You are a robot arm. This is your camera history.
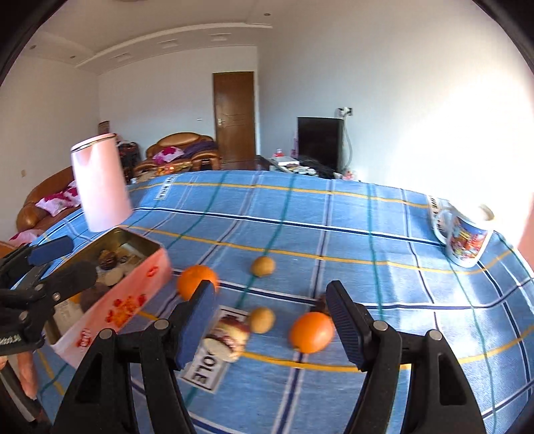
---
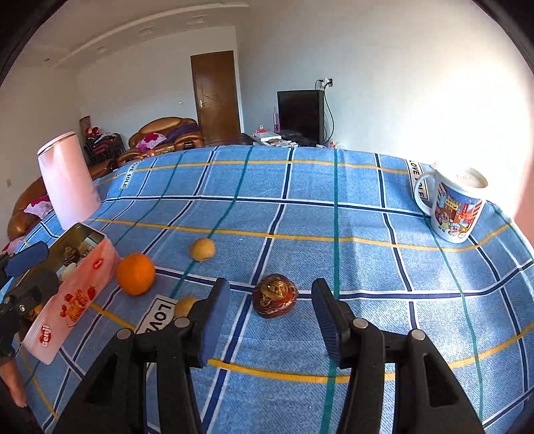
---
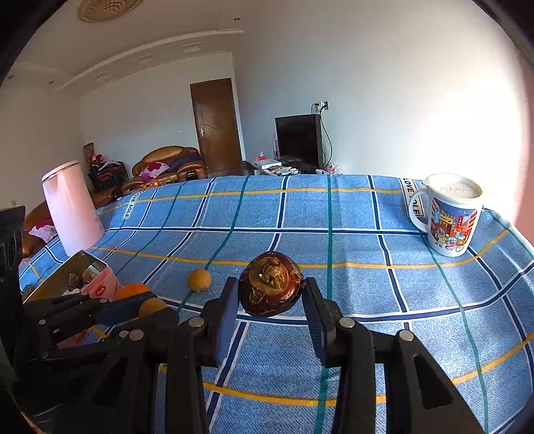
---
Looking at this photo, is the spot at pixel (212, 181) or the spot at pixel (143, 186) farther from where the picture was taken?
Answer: It's the spot at pixel (143, 186).
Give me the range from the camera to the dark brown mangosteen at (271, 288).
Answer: The dark brown mangosteen at (271, 288) sits about 0.106 meters away.
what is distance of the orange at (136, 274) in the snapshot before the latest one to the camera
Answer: It's roughly 0.170 meters from the lens.
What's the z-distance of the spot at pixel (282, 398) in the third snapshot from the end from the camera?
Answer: Close to 0.122 meters.
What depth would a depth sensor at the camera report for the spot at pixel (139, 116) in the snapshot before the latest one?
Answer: Its depth is about 2.966 meters.
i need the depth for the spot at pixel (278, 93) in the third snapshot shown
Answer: The spot at pixel (278, 93) in the third snapshot shown sits about 2.026 meters away.
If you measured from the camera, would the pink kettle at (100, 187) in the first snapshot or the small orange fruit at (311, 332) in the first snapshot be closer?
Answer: The small orange fruit, by the look of it.
